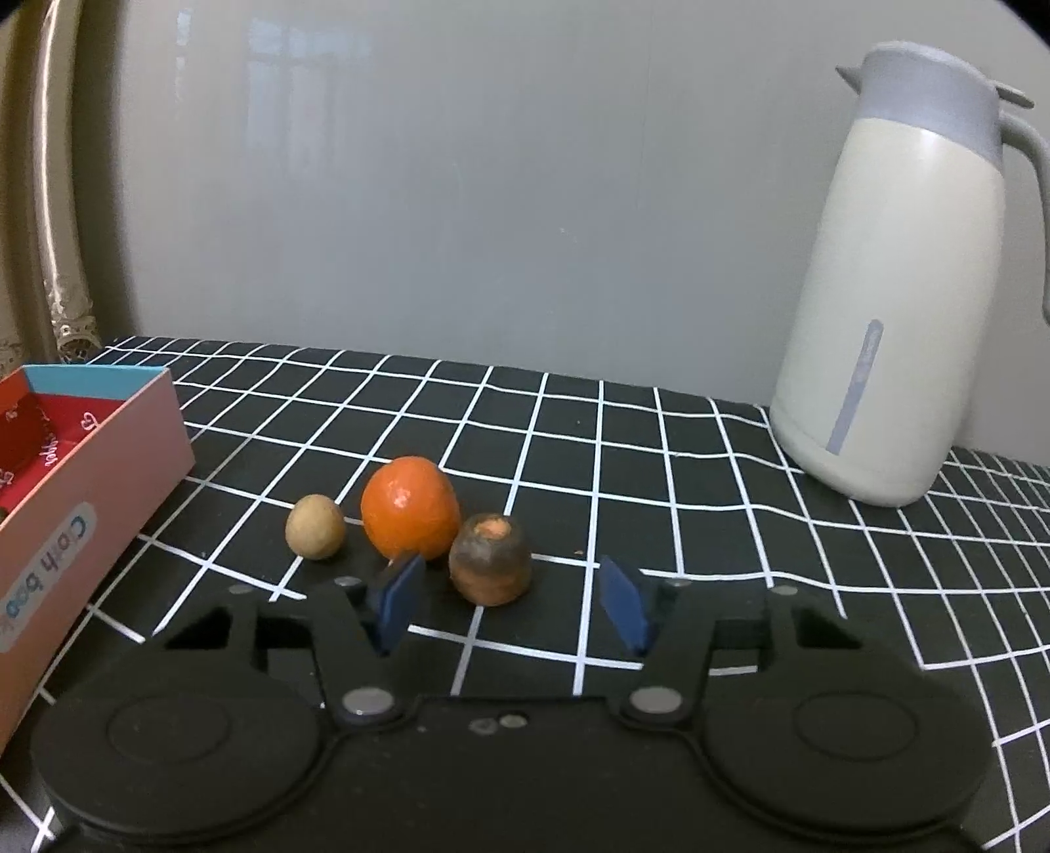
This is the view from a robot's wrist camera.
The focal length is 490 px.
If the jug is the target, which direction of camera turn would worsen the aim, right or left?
left
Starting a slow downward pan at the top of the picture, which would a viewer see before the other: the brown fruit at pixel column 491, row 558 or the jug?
the jug
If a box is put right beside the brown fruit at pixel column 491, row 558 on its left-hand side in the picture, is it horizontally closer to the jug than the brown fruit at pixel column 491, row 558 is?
no
